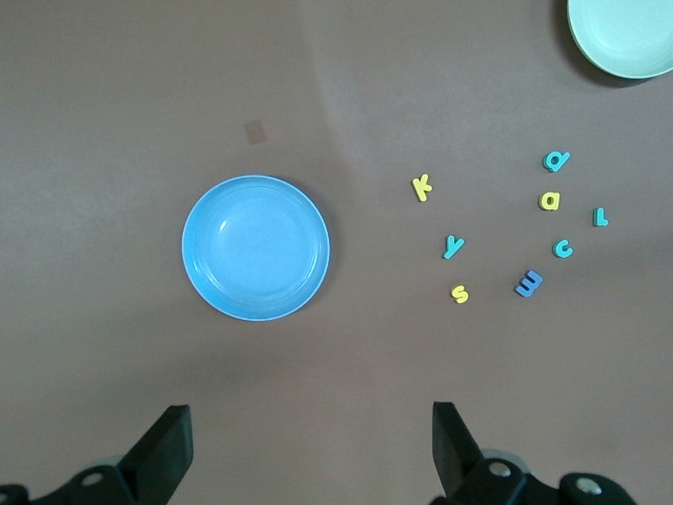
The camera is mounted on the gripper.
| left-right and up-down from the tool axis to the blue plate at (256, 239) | left: 10.6 centimeters, up: 5.2 centimeters |
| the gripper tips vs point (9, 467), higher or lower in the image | higher |
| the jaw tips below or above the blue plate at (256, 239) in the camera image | below |
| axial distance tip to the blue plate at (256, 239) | 40.4 centimeters |
